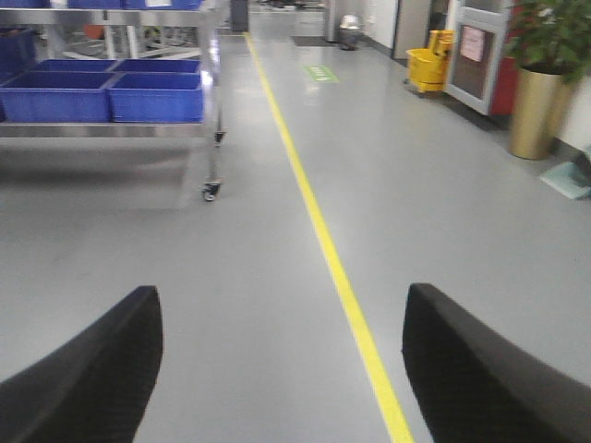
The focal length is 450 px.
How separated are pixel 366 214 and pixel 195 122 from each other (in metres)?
0.911

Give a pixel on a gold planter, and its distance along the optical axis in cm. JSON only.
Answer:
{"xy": [536, 111], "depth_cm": 272.4}

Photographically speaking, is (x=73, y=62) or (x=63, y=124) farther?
(x=73, y=62)

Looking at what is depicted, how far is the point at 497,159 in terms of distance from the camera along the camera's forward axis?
112.06 inches

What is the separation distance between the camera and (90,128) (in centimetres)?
200.1

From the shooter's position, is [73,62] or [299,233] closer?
[299,233]

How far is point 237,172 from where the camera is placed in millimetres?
2550

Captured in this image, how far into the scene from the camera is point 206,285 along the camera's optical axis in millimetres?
1685

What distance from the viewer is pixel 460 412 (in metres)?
0.106

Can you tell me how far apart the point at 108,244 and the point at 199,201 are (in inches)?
19.42

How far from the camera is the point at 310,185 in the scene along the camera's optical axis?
244.2 centimetres

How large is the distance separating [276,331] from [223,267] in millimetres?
403

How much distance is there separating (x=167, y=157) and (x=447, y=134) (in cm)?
190.3

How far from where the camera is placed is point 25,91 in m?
1.913

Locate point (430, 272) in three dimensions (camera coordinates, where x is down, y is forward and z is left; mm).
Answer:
(281, 1806, -567)

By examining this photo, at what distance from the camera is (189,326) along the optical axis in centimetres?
150.2

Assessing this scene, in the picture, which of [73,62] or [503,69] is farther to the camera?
[503,69]

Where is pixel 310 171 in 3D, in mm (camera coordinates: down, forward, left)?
(-173, 2597, -137)
